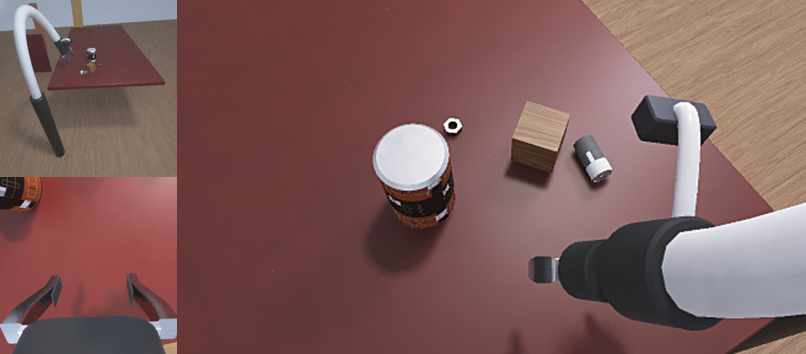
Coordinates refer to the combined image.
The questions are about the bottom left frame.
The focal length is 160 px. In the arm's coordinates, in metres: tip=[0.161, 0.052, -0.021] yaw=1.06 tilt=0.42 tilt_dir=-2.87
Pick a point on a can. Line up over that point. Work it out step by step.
Can: pixel (6, 185)
Where the gripper would land: (112, 262)
Offset right in the picture ≈ -0.108 m
Offset up in the picture ≈ 0.102 m
Picture right, in the arm's axes = (cos(yaw), sin(yaw)) = (cos(1.06), sin(1.06)) = (0.489, 0.872)
Picture up, in the arm's axes = (-sin(yaw), cos(yaw)) = (-0.872, 0.489)
Move = offset right · picture right + offset up · picture up = -0.108 · (0.489, 0.872) + 0.102 · (-0.872, 0.489) = (-0.142, -0.044) m
Target = tip + move = (0.161, 0.052) + (-0.142, -0.044) = (0.019, 0.008) m
Length of the move = √((-0.142)² + (-0.044)²) = 0.149 m
Lined up to begin with (within 0.02 m)? 0.149 ≥ 0.02, so no
